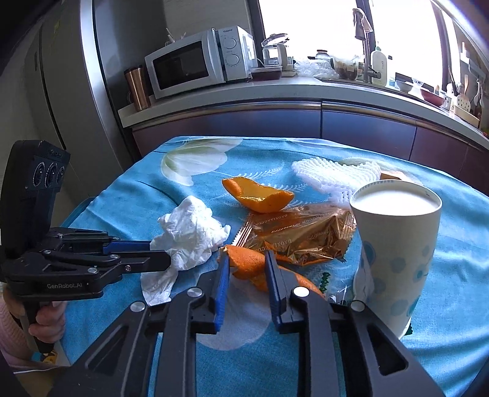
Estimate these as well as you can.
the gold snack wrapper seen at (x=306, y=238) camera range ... 137 mm
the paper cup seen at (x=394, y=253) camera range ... 59 mm
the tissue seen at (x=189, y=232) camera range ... 149 mm
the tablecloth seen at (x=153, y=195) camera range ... 247 mm
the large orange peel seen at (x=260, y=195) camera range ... 184 mm
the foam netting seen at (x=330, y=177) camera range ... 160 mm
